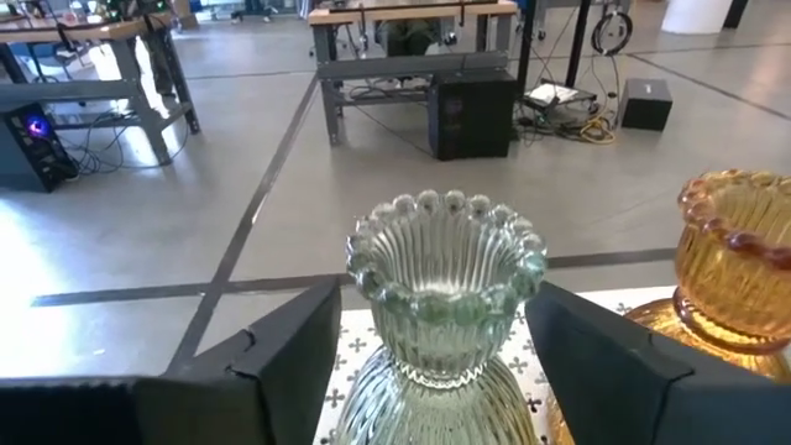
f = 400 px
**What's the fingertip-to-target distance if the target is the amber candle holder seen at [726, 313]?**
0.068 meters.

